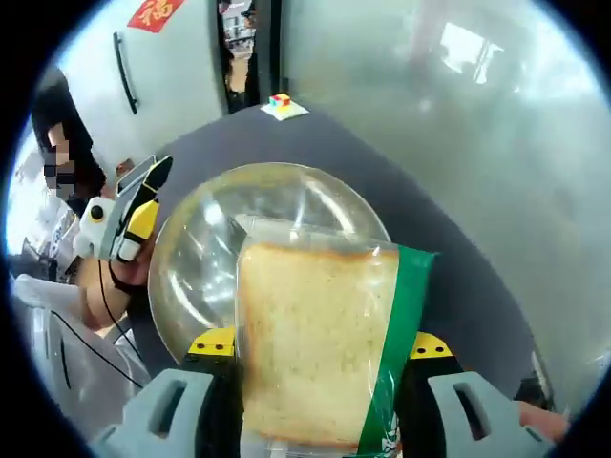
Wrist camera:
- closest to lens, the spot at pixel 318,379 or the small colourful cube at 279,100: the spot at pixel 318,379
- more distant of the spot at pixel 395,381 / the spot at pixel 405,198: the spot at pixel 405,198
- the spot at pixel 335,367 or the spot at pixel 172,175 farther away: the spot at pixel 172,175
